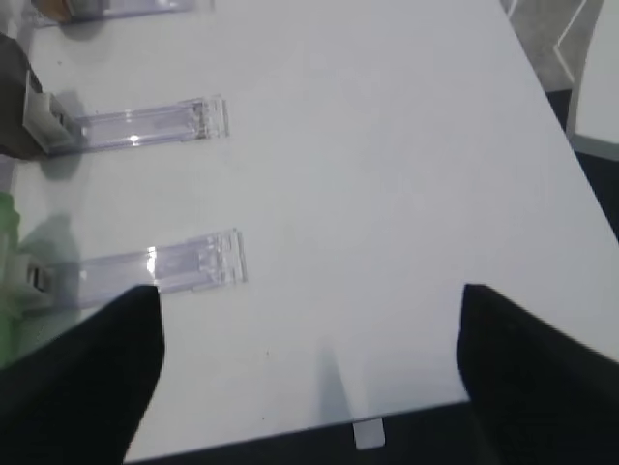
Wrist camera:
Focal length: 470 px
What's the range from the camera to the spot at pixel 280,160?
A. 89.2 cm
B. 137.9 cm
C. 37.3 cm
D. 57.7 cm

C

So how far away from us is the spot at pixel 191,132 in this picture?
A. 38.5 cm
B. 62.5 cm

A

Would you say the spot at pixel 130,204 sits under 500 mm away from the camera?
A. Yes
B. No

A

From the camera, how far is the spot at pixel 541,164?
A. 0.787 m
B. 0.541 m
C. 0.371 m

C

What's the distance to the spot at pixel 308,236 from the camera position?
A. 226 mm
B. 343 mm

B

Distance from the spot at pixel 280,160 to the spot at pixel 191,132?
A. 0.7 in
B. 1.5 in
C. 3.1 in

C

